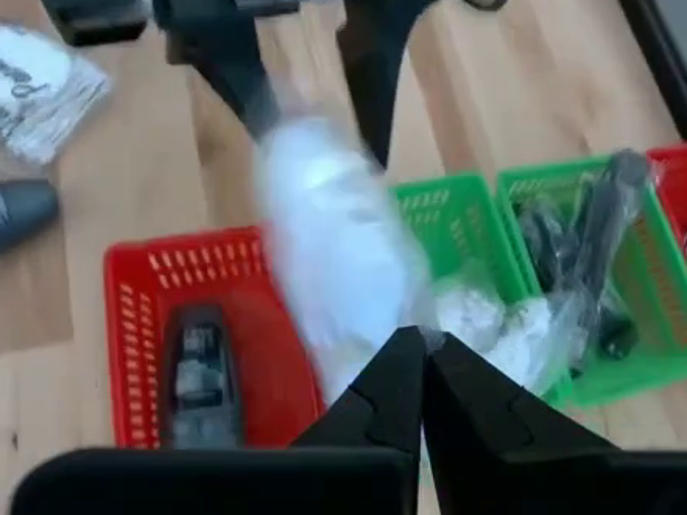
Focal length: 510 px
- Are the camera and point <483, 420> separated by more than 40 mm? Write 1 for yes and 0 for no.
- 1
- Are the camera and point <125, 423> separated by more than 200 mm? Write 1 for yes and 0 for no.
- 1
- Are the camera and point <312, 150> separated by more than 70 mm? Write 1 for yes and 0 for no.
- 1
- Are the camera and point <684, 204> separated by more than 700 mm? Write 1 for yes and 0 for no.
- 0
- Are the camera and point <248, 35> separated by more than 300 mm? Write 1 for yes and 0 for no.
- 0
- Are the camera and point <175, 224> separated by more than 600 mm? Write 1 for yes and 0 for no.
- 0
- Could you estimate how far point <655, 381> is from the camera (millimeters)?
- 288 mm
